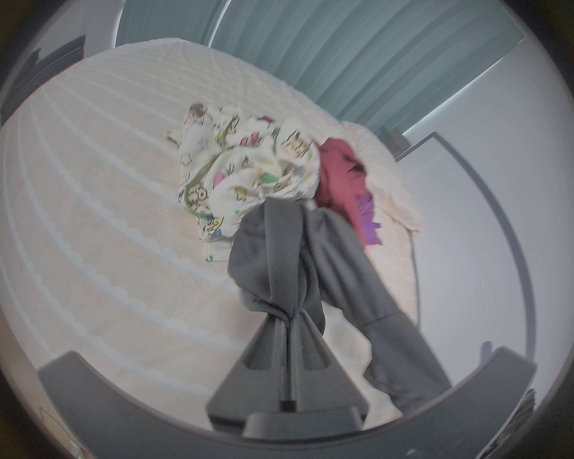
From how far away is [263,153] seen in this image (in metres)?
0.237

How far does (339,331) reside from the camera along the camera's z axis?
262 millimetres

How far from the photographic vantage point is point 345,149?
320 millimetres

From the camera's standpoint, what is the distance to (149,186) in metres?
0.189

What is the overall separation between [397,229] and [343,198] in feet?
1.760

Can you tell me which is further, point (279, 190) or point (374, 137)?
point (374, 137)

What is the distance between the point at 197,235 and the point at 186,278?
64 millimetres

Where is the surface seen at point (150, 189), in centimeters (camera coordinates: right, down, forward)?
(-21.0, -6.2, 18.8)

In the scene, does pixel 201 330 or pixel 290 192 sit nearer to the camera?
pixel 201 330

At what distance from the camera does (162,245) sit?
175 mm

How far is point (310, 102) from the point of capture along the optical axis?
2.483 ft

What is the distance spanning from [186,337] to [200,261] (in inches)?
4.02

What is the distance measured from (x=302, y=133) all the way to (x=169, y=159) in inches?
9.12

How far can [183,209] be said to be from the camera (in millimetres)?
207

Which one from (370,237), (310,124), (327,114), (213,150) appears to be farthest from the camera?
(327,114)

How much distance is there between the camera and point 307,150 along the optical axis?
0.227 m

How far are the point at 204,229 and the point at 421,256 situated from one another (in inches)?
30.46

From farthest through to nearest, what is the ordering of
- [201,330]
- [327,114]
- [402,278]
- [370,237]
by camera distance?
1. [327,114]
2. [402,278]
3. [370,237]
4. [201,330]

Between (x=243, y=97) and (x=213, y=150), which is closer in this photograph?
(x=213, y=150)

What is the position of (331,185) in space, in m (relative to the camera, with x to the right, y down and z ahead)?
(0.077, -0.075, 0.254)

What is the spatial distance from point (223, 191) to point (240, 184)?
24mm

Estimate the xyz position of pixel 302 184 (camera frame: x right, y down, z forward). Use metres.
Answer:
(0.029, -0.078, 0.266)

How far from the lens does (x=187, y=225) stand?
0.203m
